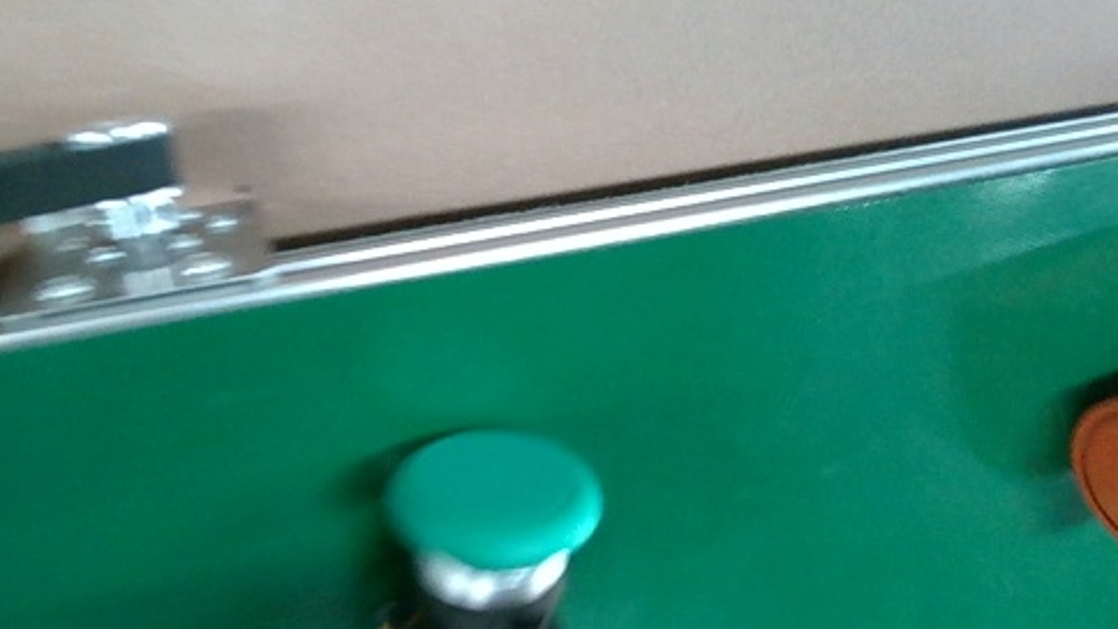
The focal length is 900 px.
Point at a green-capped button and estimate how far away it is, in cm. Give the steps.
Position in the image: (486, 496)
Endpoints: (386, 500), (601, 500)
Apparent size = 601 - 386 = 215 px
Actual size ~ 4.2 cm
Depth = focal length * actual size / apparent size = 900 * 4.2 / 215 = 17.6 cm
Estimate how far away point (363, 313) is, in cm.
16.5
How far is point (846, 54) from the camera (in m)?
0.244
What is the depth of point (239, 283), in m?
0.159
